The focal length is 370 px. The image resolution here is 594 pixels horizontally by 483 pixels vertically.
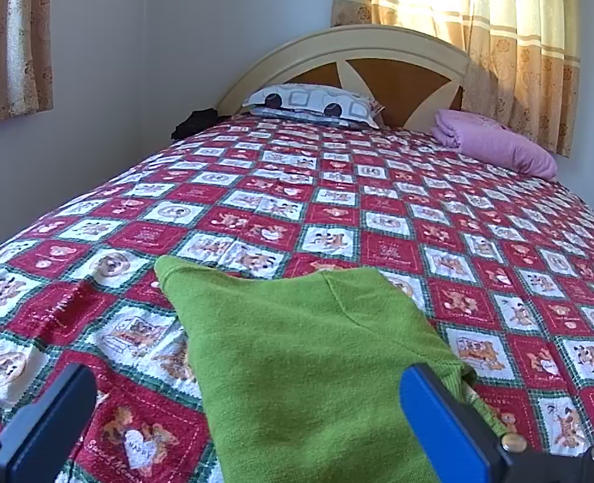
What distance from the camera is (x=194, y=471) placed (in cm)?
20.7

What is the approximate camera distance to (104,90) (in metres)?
1.567

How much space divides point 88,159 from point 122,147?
304 millimetres

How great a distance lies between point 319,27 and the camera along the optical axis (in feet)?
5.767

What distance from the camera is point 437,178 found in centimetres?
101.8

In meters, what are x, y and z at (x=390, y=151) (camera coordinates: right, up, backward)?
(0.333, 0.315, -1.239)

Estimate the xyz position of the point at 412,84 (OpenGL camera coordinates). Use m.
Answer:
(0.629, 0.826, -1.758)

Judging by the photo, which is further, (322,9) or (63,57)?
(322,9)

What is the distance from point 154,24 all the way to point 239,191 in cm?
181.7

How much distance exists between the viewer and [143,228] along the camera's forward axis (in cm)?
50.8

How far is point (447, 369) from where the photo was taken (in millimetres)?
255

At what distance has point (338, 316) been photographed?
1.077 feet

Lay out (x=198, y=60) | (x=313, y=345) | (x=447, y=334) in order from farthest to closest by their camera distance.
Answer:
(x=198, y=60) > (x=447, y=334) > (x=313, y=345)

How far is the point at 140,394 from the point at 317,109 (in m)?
1.496

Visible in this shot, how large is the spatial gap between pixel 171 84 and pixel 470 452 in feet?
7.444

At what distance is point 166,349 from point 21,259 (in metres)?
0.271

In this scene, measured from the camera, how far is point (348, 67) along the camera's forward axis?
177.8 centimetres

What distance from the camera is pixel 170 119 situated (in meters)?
2.045

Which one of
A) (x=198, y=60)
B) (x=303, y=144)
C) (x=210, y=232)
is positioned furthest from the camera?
(x=198, y=60)

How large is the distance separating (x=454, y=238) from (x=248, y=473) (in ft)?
1.806

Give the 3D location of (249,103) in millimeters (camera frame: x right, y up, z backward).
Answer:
(-204, 641, -1603)

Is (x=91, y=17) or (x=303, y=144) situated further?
(x=91, y=17)

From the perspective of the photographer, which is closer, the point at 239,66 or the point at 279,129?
the point at 279,129
